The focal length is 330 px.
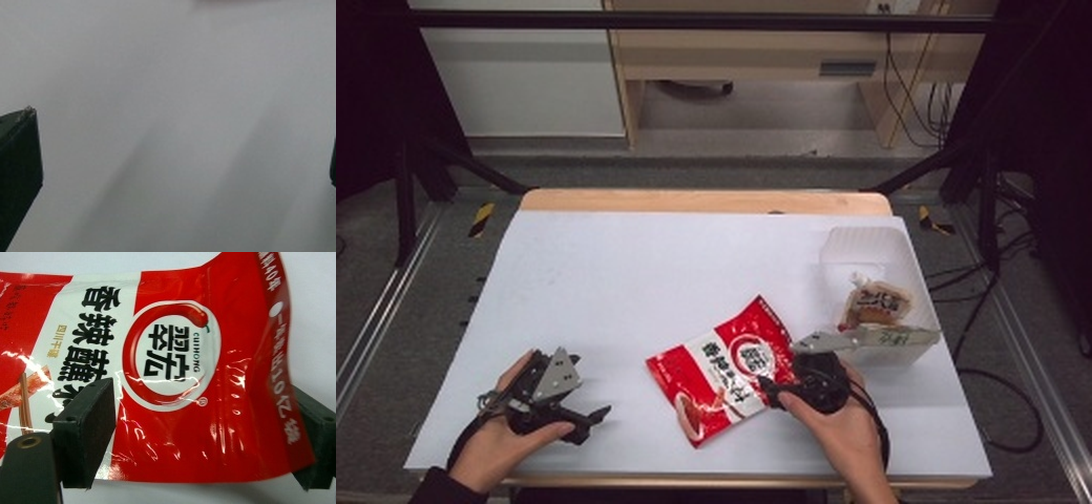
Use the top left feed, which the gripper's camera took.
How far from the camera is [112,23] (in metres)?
0.16

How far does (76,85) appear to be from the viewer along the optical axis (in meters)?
0.15

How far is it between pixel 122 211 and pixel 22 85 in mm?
81

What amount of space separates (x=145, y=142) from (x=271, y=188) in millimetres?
50

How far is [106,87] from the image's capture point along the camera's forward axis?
14.9 centimetres

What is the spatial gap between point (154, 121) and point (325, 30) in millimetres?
83

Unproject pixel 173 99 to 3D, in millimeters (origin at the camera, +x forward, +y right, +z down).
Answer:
(142, 2, -11)

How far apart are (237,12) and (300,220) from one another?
93mm

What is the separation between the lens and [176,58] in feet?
0.49

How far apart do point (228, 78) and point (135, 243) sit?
7.5 centimetres

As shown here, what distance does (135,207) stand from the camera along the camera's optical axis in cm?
12.7

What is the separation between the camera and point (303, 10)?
149 mm

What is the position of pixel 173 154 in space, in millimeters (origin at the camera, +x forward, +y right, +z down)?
(133, 2, 11)

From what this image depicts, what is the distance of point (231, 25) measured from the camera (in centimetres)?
15.2

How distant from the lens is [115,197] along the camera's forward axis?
12.9 centimetres

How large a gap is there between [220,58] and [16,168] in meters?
0.10

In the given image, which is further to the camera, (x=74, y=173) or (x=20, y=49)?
(x=20, y=49)

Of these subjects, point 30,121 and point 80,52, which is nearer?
point 30,121

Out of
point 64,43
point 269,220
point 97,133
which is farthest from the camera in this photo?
point 64,43

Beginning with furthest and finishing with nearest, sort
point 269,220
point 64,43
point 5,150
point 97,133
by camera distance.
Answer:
point 64,43
point 97,133
point 269,220
point 5,150

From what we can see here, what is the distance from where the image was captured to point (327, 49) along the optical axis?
14.0 cm

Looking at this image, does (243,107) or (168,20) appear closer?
(243,107)

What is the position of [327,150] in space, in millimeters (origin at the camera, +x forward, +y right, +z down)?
(124, 58, 9)
